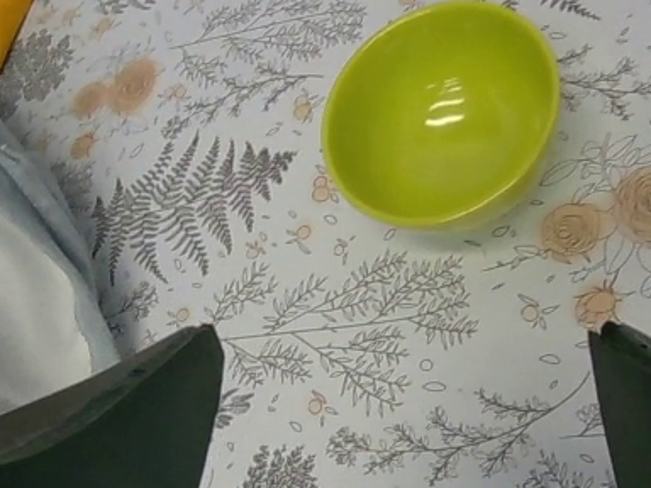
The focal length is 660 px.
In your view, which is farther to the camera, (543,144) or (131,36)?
(131,36)

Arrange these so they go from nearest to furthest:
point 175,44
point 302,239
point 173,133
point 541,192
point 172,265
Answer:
point 541,192 < point 302,239 < point 172,265 < point 173,133 < point 175,44

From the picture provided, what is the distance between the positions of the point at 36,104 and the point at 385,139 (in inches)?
12.99

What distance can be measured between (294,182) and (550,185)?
0.488 ft

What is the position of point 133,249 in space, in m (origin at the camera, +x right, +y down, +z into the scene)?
(-0.119, 0.004, 0.433)

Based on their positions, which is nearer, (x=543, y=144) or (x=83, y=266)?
(x=543, y=144)

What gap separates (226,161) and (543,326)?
0.734 ft

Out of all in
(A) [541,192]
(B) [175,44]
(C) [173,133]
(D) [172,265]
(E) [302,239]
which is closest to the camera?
(A) [541,192]

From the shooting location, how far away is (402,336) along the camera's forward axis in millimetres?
322

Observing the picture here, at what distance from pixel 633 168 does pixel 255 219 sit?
0.687 feet

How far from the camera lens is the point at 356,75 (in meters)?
0.32

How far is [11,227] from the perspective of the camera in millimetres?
418

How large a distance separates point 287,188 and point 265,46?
0.11 metres

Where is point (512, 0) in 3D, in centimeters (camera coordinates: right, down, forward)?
(10.3, -13.4, 35.8)

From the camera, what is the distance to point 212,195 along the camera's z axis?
0.42 metres

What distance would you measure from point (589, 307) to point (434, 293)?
7.5 centimetres

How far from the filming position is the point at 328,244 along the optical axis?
0.36m

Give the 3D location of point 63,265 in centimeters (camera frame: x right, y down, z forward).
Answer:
(-14.8, 1.3, 40.0)

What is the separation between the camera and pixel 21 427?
0.09 m

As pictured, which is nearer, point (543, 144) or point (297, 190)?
point (543, 144)

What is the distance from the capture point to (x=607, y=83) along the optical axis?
313mm

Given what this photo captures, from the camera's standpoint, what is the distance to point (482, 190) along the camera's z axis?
30.8 cm

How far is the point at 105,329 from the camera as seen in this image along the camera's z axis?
405mm
